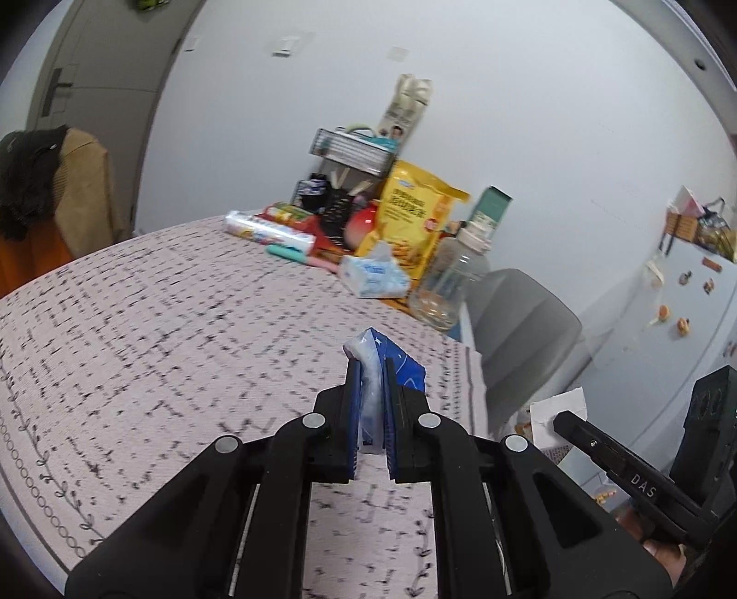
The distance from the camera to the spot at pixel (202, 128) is 1041 millimetres.
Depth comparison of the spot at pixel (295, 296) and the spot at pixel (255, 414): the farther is the spot at pixel (295, 296).
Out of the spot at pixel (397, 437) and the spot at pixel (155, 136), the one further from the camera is the spot at pixel (155, 136).
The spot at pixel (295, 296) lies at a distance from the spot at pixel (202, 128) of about 1211 millimetres.
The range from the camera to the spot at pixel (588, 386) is 889 millimetres.
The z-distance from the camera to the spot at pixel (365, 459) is 267 millimetres.
